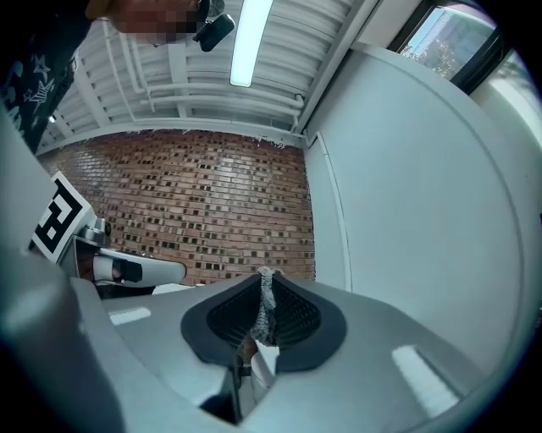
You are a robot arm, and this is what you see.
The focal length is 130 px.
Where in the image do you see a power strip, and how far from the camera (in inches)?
no power strip in view
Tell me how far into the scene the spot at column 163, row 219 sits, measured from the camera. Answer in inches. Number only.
34.2
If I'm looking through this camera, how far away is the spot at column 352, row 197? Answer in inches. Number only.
29.8
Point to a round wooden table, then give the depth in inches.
not in this picture
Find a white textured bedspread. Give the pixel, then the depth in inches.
not in view
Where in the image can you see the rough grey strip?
column 267, row 308
